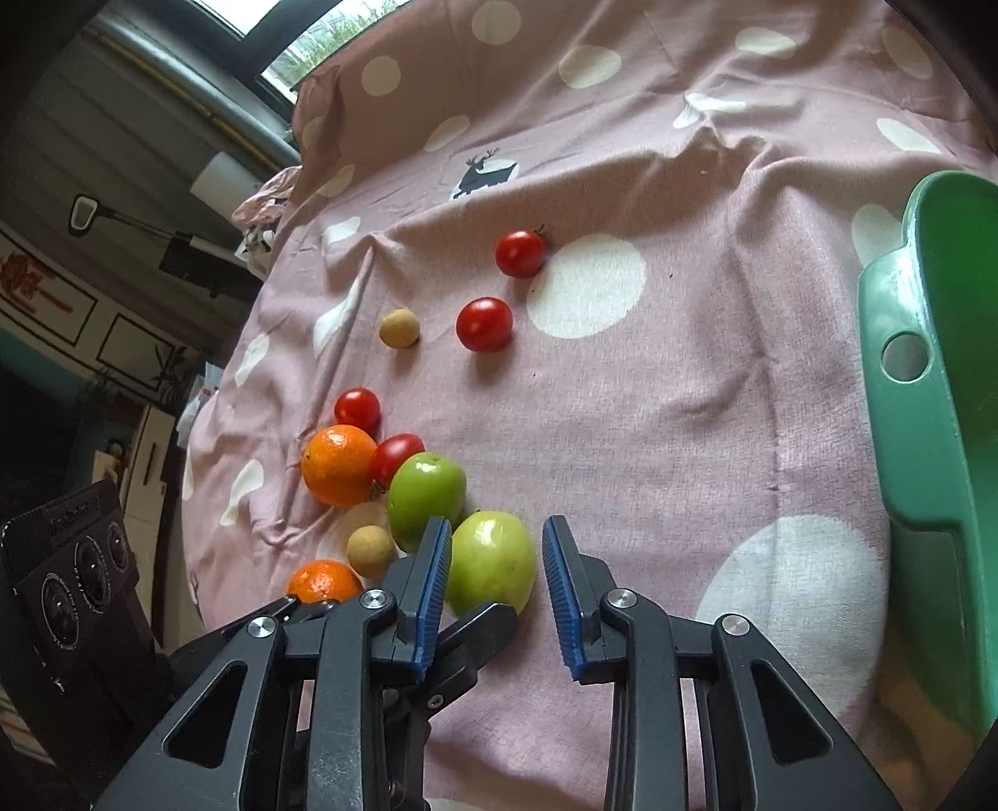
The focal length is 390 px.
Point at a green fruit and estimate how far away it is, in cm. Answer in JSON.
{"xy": [428, 485], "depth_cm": 15.5}
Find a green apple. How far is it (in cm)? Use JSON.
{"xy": [493, 559], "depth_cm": 12.7}
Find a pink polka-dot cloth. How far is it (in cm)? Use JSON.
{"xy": [715, 165], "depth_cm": 14.5}
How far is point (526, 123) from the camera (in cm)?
28.7
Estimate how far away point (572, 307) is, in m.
0.190
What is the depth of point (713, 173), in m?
0.148
